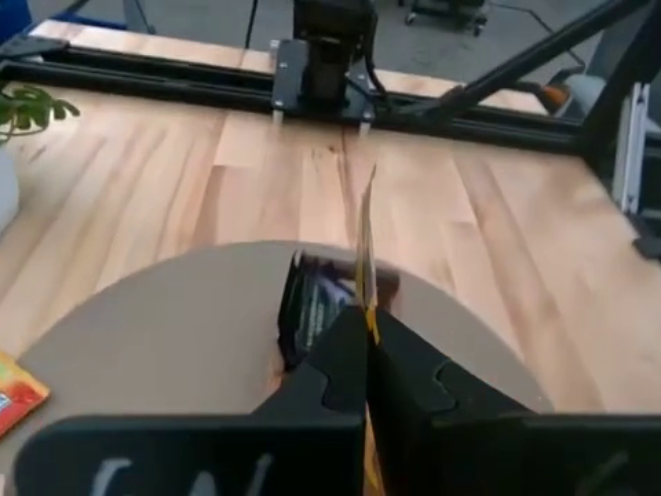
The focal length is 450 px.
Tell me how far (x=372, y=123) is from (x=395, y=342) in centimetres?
49.5

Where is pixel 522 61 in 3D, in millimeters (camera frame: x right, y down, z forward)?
(220, -214, 512)

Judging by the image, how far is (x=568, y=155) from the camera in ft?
1.992

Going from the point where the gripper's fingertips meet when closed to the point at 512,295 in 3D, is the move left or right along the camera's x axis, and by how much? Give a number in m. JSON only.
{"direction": "right", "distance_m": 0.154}

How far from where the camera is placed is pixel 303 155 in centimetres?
49.9

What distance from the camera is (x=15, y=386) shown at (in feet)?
0.860

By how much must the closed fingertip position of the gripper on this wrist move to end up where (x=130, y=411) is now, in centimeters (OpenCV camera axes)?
(-13.2, 8.0, 16.0)

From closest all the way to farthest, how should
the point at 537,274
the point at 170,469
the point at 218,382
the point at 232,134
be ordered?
1. the point at 170,469
2. the point at 218,382
3. the point at 537,274
4. the point at 232,134

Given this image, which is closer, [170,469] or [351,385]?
[170,469]

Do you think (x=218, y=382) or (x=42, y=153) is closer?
(x=218, y=382)

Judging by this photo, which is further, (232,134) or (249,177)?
(232,134)

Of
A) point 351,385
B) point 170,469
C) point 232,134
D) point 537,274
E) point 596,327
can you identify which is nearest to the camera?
point 170,469

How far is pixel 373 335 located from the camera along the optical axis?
3.48 inches

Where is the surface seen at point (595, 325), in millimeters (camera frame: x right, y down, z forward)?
(232, 68, 391)

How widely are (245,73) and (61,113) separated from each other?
0.251 meters

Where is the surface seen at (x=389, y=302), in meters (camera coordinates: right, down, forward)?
(0.048, 0.045, 0.366)

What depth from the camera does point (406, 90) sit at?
0.663 metres

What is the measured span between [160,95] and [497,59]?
3349 millimetres

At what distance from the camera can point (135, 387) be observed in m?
0.281

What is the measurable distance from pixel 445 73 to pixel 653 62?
2641 mm

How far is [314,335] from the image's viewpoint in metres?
0.254

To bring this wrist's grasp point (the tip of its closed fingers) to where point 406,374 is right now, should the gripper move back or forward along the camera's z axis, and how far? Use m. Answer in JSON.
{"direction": "back", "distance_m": 0.038}

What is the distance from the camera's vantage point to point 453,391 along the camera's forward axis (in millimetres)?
65

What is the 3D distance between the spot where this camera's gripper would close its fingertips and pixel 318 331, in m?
0.151

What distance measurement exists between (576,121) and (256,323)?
1.799 feet

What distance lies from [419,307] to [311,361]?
1.002ft

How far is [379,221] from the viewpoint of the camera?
44.1 cm
